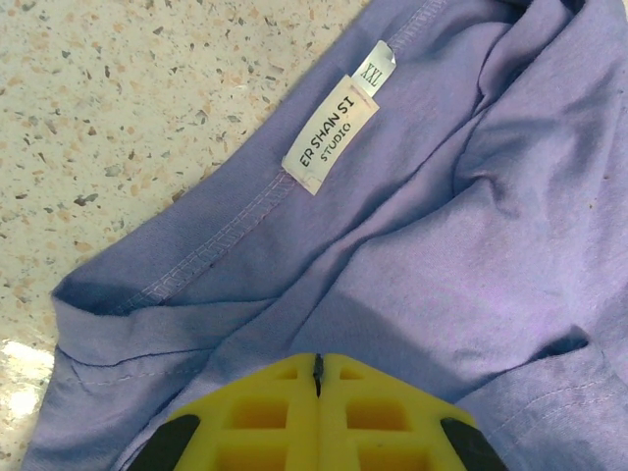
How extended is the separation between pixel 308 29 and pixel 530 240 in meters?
0.111

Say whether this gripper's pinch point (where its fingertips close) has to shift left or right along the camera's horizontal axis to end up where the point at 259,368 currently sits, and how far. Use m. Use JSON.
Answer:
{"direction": "left", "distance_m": 0.020}

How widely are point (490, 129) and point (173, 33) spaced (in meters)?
0.120

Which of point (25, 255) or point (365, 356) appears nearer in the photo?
point (25, 255)

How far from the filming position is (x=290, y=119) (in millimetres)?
131

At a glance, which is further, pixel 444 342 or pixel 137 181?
pixel 444 342

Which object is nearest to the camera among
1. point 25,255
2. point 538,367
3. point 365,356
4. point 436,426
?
point 436,426

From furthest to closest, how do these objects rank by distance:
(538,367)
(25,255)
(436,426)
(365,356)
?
1. (538,367)
2. (365,356)
3. (25,255)
4. (436,426)

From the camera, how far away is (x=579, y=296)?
0.165 m

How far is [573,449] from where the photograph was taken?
0.167m

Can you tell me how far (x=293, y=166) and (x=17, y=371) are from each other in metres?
0.103

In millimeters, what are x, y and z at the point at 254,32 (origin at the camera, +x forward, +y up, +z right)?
(126, 67, -20)

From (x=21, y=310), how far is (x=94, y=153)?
0.050m

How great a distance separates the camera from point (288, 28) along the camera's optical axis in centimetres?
13.0

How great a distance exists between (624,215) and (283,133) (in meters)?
0.148

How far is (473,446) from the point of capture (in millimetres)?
54

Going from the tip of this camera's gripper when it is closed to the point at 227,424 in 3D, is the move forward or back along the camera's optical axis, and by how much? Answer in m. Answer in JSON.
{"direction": "back", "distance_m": 0.030}

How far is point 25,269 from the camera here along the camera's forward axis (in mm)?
109

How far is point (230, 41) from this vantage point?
0.406 feet

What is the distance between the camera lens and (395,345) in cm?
14.6

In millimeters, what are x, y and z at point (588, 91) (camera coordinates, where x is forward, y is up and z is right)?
(142, 54, 103)

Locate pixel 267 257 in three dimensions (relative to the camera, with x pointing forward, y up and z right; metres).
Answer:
(0.130, -0.008, -0.016)

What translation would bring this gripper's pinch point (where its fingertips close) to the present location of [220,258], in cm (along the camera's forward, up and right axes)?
(3.2, 2.7, -3.2)

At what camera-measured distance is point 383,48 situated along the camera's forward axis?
0.135 m

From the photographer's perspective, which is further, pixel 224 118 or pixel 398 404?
pixel 224 118

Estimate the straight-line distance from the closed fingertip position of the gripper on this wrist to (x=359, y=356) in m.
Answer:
0.050

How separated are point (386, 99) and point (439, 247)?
58 millimetres
